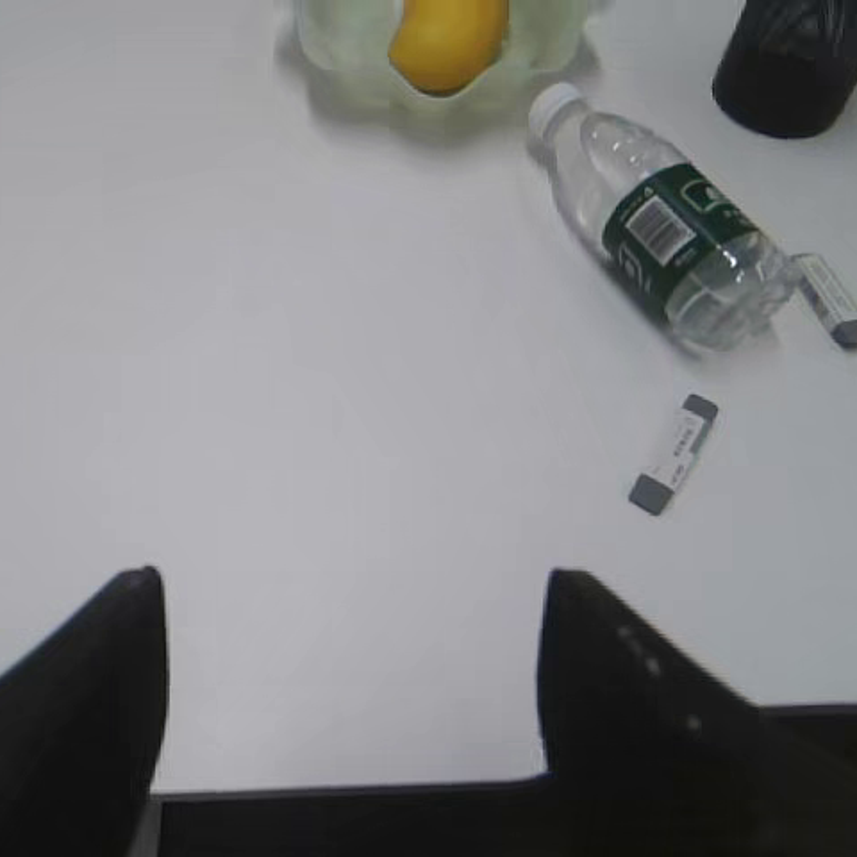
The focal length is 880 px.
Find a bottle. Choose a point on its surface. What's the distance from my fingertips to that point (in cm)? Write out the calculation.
Where the fingertips would meet: pixel (350, 656), depth ≈ 12.0 cm
Bottle: pixel (634, 197), depth ≈ 44.5 cm
Forward = object depth - fingertip depth = 44.5 - 12.0 = 32.5 cm
Right of the fingertips ≈ 15.0 cm
Down from the fingertips ≈ -13.6 cm
Distance = √(forward² + right² + down²) = √(32.5² + 15.0² + (-13.6)²) = 38.3 cm
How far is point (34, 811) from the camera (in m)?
0.07
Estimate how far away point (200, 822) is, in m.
0.33
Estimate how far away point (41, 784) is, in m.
0.08
